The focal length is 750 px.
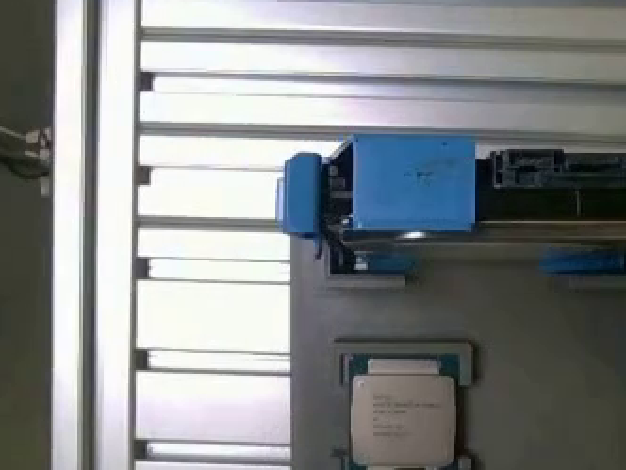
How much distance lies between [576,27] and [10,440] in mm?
1112

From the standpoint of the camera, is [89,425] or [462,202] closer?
[462,202]

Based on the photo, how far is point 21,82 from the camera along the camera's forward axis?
115.7cm

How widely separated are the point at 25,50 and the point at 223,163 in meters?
0.951

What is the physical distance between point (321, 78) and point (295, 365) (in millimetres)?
122

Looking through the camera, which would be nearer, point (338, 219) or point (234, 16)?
point (338, 219)

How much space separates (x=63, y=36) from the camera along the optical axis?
0.330m

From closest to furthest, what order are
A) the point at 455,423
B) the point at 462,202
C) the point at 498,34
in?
the point at 462,202 < the point at 455,423 < the point at 498,34

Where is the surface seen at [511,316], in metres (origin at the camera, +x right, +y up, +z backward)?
(0.083, -0.034, -0.302)

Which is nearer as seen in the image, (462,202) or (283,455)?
(462,202)

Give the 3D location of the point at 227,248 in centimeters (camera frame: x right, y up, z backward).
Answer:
(-3.6, -0.6, -32.3)

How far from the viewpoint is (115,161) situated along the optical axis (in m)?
0.329

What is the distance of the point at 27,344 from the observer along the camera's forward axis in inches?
45.91

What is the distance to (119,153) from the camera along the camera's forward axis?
1.078 ft

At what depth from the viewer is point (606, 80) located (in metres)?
0.308

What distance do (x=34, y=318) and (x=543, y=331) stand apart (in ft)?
3.323

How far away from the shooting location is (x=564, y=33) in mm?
311

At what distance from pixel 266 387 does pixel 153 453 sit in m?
0.059

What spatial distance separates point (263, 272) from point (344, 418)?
7.1cm

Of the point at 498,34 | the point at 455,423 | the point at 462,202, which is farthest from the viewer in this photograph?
the point at 498,34

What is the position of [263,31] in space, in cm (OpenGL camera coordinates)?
(-2.0, 8.6, -32.3)

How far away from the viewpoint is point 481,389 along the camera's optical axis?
30.2 cm

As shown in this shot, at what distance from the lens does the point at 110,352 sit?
32.6cm
